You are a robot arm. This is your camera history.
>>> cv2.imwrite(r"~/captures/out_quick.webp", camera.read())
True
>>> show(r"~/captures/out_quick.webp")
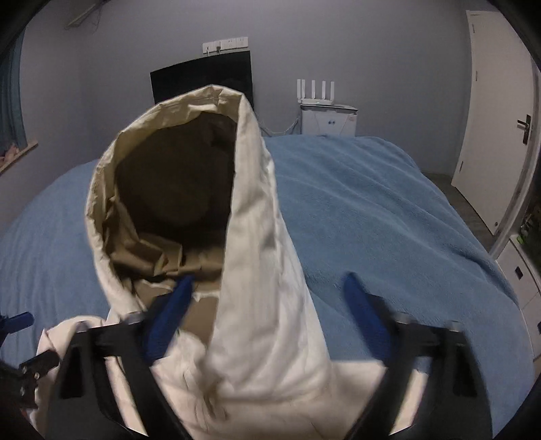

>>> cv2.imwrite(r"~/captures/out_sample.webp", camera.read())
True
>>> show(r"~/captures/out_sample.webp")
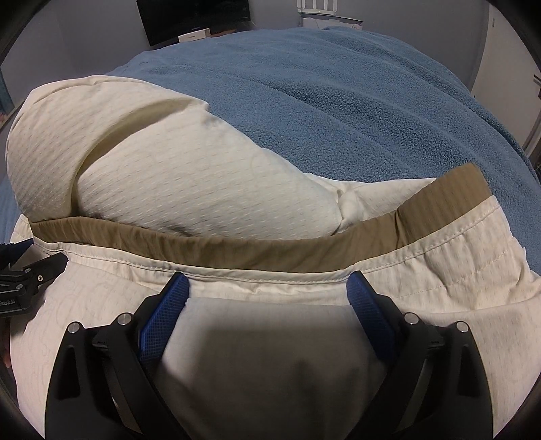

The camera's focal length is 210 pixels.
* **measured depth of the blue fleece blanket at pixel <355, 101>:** 16.2 centimetres
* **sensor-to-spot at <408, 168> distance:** 12.5 centimetres
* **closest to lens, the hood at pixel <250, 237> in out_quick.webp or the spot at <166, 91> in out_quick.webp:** The hood at pixel <250, 237> in out_quick.webp
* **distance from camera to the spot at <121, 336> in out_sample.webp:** 5.2 centimetres
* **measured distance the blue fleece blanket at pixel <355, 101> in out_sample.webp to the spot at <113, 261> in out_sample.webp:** 24.4 centimetres
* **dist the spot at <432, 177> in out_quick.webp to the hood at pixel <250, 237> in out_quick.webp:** 222.5 centimetres
